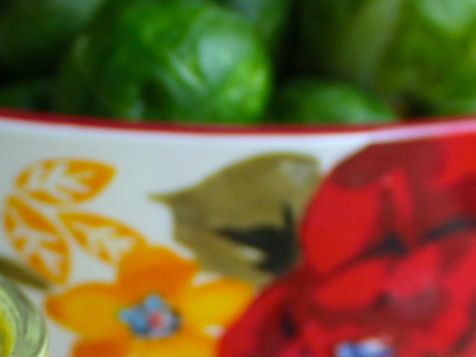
How far into the scene is pixel (152, 340), counting from the camera?
A: 23 inches
B: 16 inches
C: 33 inches
-> B: 16 inches
How far back from the lens is the brussels sprout located at (165, 62)?
A: 16 inches
B: 8 inches
-> A: 16 inches
So how far is pixel (62, 187) from the brussels sprout located at (165, 62)?
A: 2 inches
B: 1 inch
-> B: 1 inch
Under 9.9 inches from the camera, pixel (62, 187)?
A: No
B: Yes
-> A: No
I want to know how far pixel (94, 88) is from the camera.
A: 6 inches
B: 10 inches
C: 26 inches
D: 16 inches
-> D: 16 inches
Pixel (90, 339) is how far from the camera?
A: 29 inches
B: 9 inches
C: 16 inches
D: 52 inches
-> C: 16 inches
